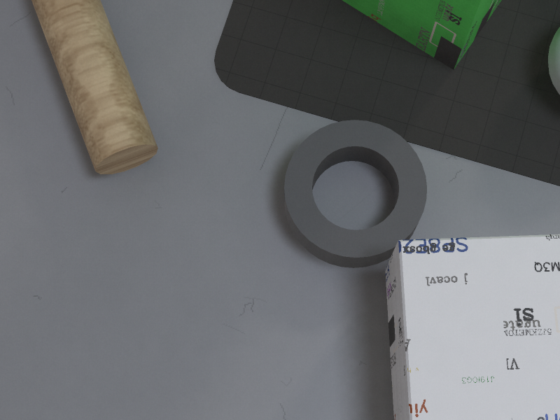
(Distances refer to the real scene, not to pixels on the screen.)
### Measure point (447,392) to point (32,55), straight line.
The vector from point (447,392) to point (32,55) has a length of 212 mm.

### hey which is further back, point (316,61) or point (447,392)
Checking point (316,61) against point (447,392), the farther from the camera turns out to be point (316,61).

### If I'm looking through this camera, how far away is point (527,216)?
The distance from the camera to point (527,216) is 433 mm.

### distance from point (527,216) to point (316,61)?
The distance separating point (527,216) and point (316,61) is roughly 102 mm.

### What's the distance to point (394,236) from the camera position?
The depth of point (394,236) is 412 mm.

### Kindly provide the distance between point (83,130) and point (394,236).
From point (83,130) to point (394,236) it is 122 mm.

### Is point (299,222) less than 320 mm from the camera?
No.

